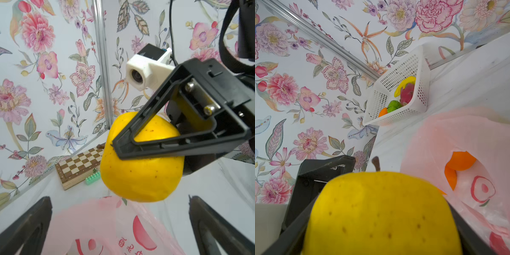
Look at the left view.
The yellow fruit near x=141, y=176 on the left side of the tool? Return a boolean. False
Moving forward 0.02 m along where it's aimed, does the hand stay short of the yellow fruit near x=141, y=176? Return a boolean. False
